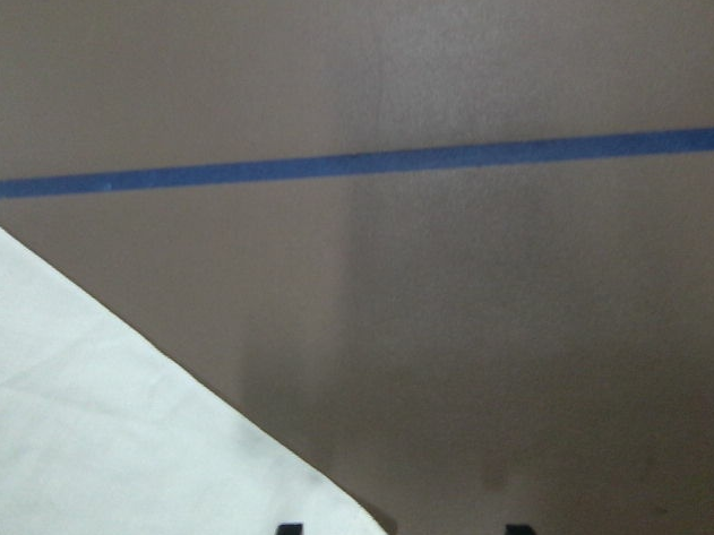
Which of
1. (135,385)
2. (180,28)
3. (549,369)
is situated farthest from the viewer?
(180,28)

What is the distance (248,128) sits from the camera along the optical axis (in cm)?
21.8

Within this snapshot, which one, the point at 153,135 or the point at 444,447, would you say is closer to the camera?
the point at 444,447

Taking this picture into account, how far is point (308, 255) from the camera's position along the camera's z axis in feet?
0.669

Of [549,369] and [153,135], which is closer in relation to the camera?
[549,369]

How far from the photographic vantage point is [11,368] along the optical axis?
0.217 m

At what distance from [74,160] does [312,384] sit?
14.4 centimetres

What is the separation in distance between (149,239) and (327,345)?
87mm

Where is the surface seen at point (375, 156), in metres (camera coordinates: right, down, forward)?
(0.007, -0.044, 0.208)

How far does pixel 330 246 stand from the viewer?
203 mm

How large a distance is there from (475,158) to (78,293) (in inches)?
6.73

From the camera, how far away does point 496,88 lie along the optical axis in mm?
205

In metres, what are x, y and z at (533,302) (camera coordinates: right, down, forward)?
(0.063, 0.013, 0.188)

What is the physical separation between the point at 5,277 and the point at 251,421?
0.412ft

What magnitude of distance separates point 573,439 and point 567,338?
1.35 inches

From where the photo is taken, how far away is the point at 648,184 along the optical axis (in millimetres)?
190

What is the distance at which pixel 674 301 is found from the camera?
181mm

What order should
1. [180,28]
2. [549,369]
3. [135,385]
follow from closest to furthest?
[549,369]
[135,385]
[180,28]

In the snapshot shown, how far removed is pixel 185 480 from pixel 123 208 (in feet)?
0.369

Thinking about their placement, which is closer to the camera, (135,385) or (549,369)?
(549,369)

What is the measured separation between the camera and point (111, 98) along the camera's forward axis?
231mm

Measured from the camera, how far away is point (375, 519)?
18.4 cm

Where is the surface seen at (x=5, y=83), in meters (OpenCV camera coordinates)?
(-0.163, -0.086, 0.241)
